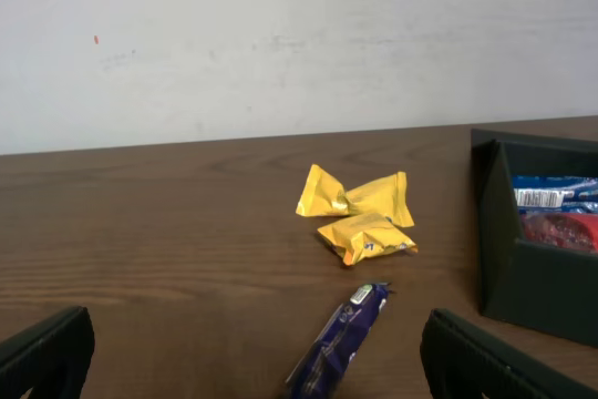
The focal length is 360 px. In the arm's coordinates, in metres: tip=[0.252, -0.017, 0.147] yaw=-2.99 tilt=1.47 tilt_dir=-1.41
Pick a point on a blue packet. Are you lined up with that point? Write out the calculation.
Blue packet: pixel (319, 371)
Spot straight below the gripper: below the picture
Gap right in the picture ≈ 0.037 m
Gap up in the picture ≈ 0.074 m
Picture right, in the arm's axes = (cos(yaw), sin(yaw)) = (cos(-2.99), sin(-2.99)) = (-0.989, -0.151)
Picture up, in the arm's axes = (-sin(yaw), cos(yaw)) = (0.151, -0.989)
Move = gap right × picture right + gap up × picture up = 0.037 × (-0.989, -0.151) + 0.074 × (0.151, -0.989) = (-0.025, -0.079) m
Target = tip + move = (0.252, -0.017) + (-0.025, -0.079) = (0.227, -0.096) m
Distance to move = √((-0.025)² + (-0.079)²) = 0.083 m
Lined up (within 0.02 m)? 0.083 ≥ 0.02, so no
